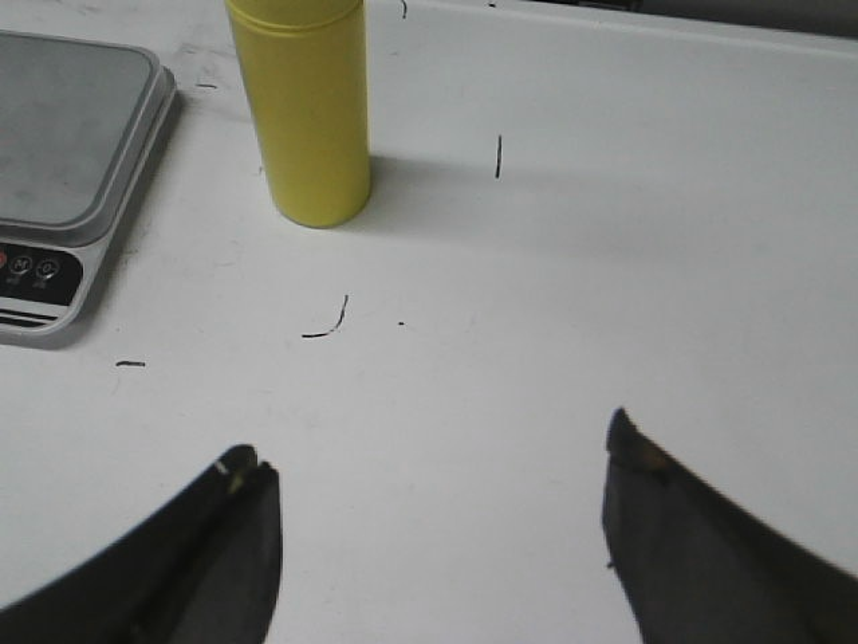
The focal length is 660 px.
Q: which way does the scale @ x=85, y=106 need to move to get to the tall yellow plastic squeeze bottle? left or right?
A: Right.
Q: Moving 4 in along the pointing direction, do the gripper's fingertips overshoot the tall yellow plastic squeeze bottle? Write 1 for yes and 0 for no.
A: 0
